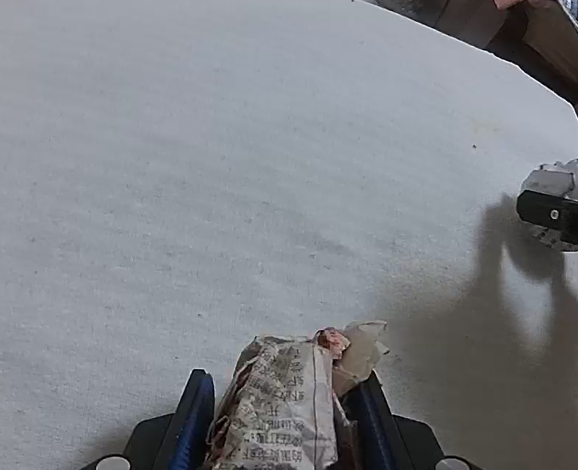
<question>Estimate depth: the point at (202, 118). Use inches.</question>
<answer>8.3 in.</answer>
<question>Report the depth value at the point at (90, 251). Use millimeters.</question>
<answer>159 mm.</answer>
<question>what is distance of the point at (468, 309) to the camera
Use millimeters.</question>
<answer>213 mm.</answer>
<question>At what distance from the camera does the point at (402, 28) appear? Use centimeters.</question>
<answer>33.4 cm.</answer>
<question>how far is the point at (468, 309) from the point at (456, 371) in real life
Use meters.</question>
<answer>0.036 m.</answer>
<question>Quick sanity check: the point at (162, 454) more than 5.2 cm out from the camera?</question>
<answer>Yep.</answer>
